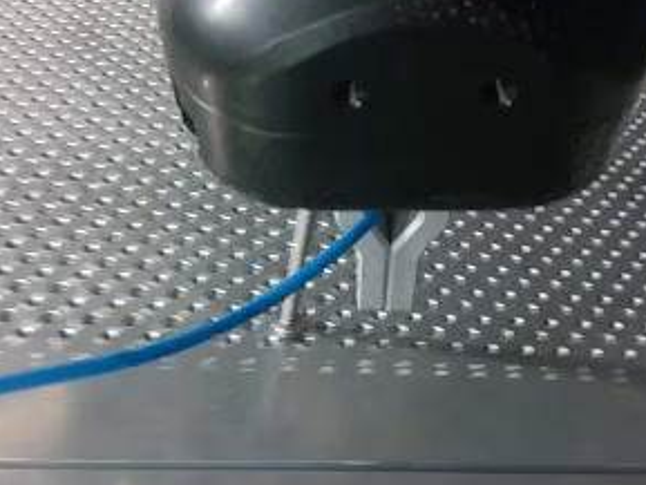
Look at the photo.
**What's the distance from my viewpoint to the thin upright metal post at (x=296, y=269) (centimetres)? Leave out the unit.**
32.4

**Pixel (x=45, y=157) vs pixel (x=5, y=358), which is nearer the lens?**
pixel (x=5, y=358)

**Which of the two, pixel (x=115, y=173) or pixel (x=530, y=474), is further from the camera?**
pixel (x=115, y=173)

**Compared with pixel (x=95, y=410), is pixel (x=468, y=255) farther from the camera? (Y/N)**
Y

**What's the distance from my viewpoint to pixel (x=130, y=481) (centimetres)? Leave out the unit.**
28.6

